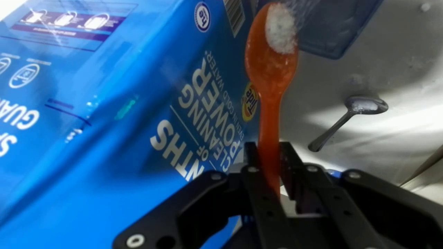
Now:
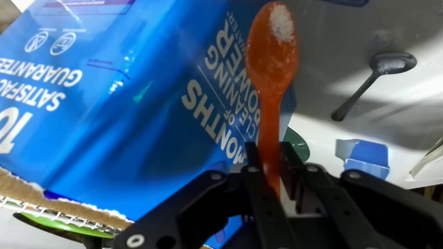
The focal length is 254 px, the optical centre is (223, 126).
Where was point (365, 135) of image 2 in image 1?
[340, 164]
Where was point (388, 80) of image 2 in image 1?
[362, 119]
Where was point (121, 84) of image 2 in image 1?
[81, 132]
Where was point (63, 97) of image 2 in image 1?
[14, 139]
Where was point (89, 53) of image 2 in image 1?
[50, 91]
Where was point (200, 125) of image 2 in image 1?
[170, 164]
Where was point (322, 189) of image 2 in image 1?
on the gripper
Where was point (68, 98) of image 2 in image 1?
[19, 144]
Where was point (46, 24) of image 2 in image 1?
[10, 49]
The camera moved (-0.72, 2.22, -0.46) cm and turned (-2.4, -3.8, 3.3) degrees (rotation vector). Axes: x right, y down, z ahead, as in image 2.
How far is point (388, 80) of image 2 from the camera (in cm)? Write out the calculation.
Match in image 1: (362, 119)
Lens distortion: small
With the camera's turn undone = (362, 119) rotated by (2.4, 3.8, -3.3) degrees = (384, 99)
Parallax in y = 99 - 80 = 19 px
Pixels from centre = 99 - 126 = -27 px
Depth = (focal length · move down - pixels from centre · move ahead) / parallax = (254 · 2.22 - (-27) · (-0.46)) / 19 = (563.88 - 12.42) / 19 = 551.46 / 19 = 29.0 cm
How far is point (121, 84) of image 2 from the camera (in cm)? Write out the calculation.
Match in image 1: (81, 132)
Lens distortion: small
With the camera's turn undone = (81, 132) rotated by (2.4, 3.8, -3.3) degrees = (103, 129)
Parallax in y = 129 - 84 = 45 px
Pixels from centre = 129 - 126 = 3 px
Depth = (focal length · move down - pixels from centre · move ahead) / parallax = (254 · 2.22 - 3 · (-0.46)) / 45 = (563.88 - (-1.38)) / 45 = 565.26 / 45 = 12.6 cm
